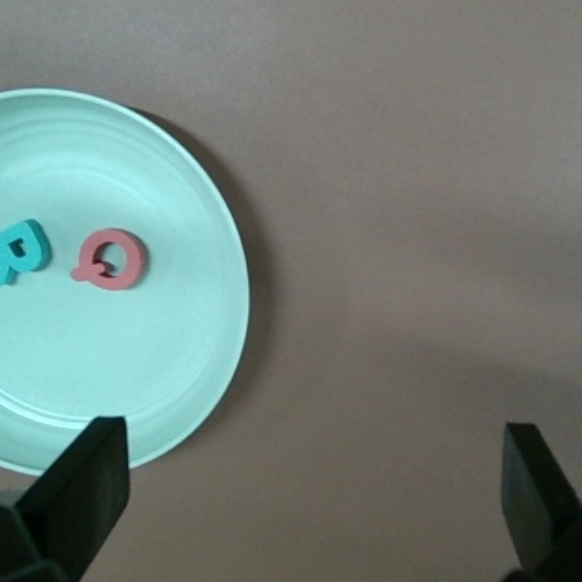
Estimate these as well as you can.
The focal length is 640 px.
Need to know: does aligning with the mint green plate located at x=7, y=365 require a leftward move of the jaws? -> yes
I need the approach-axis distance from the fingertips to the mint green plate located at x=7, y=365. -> about 0.178 m
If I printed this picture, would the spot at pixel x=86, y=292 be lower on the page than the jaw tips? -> no
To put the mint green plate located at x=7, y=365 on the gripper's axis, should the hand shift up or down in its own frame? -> down
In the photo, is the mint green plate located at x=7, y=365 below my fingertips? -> no
